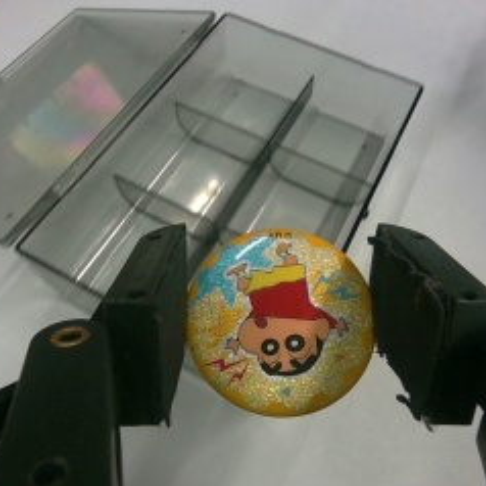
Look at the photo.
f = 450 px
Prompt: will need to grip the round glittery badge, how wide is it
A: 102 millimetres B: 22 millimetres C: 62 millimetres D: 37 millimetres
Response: D: 37 millimetres

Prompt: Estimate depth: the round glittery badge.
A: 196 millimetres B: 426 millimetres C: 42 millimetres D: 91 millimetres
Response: D: 91 millimetres

